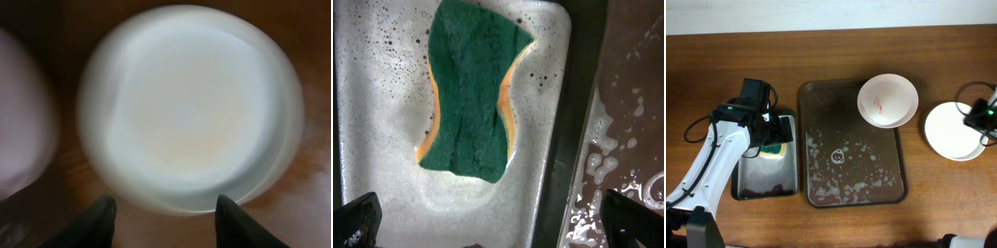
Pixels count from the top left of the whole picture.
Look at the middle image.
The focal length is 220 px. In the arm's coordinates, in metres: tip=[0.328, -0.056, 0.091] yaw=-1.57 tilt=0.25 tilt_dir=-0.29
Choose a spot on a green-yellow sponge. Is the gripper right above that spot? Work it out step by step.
Green-yellow sponge: at (471, 89)
Where the gripper would land: (484, 149)
Error right in the picture ≈ -0.009 m
Error up in the picture ≈ 0.044 m
Picture right, in the arm's axes = (cos(yaw), sin(yaw)) = (cos(-1.57), sin(-1.57)) = (0.001, -1.000)
Picture up, in the arm's axes = (-sin(yaw), cos(yaw)) = (1.000, 0.001)
Move = error right * picture right + error up * picture up = -0.009 * (0.001, -1.000) + 0.044 * (1.000, 0.001) = (0.044, 0.009) m
Target = tip + move = (0.328, -0.056) + (0.044, 0.009) = (0.372, -0.047) m
Distance to move = sqrt(0.044^2 + 0.009^2) = 0.045 m
Lined up (within 0.02 m)? 0.045 >= 0.02, so no
